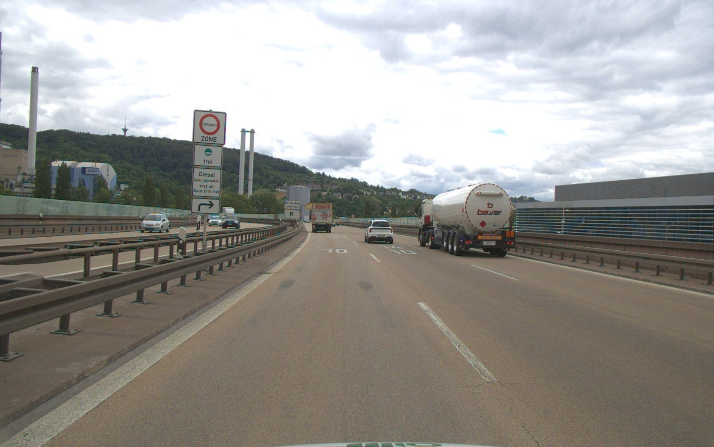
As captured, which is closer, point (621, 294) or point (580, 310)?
point (580, 310)

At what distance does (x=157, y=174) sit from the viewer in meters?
15.8

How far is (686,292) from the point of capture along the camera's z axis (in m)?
14.6

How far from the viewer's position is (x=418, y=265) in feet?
74.0

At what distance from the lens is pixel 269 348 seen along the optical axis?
24.6 ft

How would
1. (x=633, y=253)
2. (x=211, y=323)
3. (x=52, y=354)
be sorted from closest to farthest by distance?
(x=52, y=354)
(x=211, y=323)
(x=633, y=253)

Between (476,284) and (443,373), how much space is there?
9765mm

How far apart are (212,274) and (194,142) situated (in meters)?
3.36

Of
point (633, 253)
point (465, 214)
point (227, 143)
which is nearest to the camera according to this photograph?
point (227, 143)

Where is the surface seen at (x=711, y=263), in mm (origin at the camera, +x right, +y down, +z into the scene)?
(9087, 1075, 15646)

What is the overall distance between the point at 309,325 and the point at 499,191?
1988cm

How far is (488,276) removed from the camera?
1843 centimetres

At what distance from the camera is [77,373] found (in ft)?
18.9

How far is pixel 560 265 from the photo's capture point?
23.9 m

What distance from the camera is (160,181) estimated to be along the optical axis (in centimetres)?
1572

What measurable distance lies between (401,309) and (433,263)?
13.3m

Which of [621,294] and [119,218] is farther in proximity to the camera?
[119,218]

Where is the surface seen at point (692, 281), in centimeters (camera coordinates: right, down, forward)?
(925, 166, 1684)

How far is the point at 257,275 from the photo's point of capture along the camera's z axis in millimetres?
17141

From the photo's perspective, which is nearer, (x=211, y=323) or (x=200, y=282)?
(x=211, y=323)

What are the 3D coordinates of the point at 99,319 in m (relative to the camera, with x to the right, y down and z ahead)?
(-3.64, 1.31, 8.31)

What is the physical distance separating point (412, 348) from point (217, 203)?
9664 millimetres

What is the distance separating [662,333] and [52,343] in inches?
324
